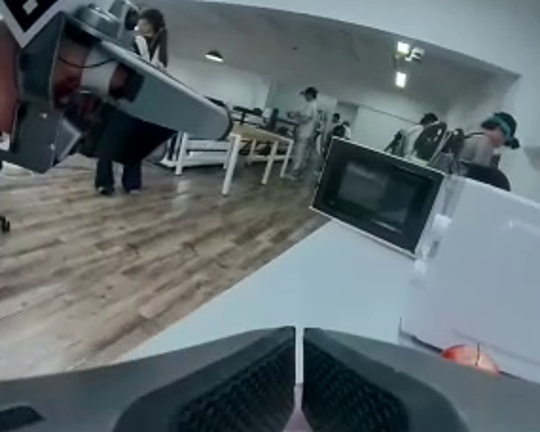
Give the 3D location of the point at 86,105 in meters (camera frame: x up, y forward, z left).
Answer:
(0.081, 0.193, 0.143)

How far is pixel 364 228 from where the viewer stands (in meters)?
0.811

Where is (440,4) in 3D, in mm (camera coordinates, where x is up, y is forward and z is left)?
(2000, 1996, -1583)

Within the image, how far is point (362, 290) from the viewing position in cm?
51.9

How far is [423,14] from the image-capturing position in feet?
6.862

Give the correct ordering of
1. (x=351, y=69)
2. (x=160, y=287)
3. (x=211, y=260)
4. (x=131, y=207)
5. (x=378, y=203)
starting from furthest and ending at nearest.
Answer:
(x=351, y=69) → (x=131, y=207) → (x=211, y=260) → (x=160, y=287) → (x=378, y=203)

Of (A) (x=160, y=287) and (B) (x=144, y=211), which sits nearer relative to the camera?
(A) (x=160, y=287)

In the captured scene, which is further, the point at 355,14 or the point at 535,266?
the point at 355,14

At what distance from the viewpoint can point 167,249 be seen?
6.233ft

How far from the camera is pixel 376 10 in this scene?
2.272 metres

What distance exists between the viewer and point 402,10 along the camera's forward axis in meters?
2.165

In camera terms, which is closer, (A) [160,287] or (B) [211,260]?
(A) [160,287]

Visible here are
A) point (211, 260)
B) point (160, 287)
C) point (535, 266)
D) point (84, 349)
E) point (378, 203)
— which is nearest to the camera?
point (535, 266)

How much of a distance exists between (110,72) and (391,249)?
786 mm

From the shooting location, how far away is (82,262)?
58.19 inches

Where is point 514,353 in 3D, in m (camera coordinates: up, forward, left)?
(-0.204, 0.302, -0.336)

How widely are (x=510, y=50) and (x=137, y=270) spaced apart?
11.407ft

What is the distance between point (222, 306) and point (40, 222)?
1.913 m

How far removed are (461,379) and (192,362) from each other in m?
0.075

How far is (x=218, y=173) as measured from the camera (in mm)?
4079

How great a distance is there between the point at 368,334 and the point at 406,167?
19.71 inches

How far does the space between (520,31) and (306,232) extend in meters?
2.904

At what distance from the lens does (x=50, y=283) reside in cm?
124.7
